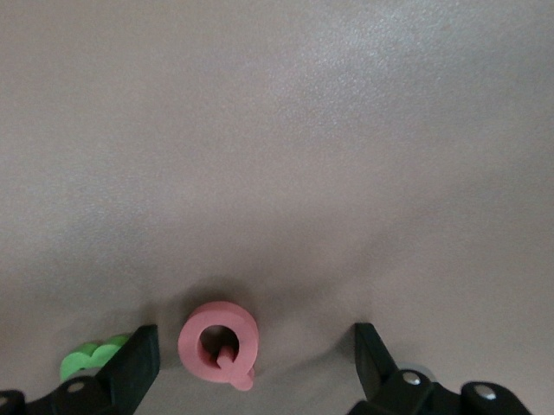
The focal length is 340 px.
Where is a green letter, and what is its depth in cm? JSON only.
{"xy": [87, 360], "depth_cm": 13.7}
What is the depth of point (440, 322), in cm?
14.4
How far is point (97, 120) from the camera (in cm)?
13.3
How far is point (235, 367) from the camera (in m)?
0.14
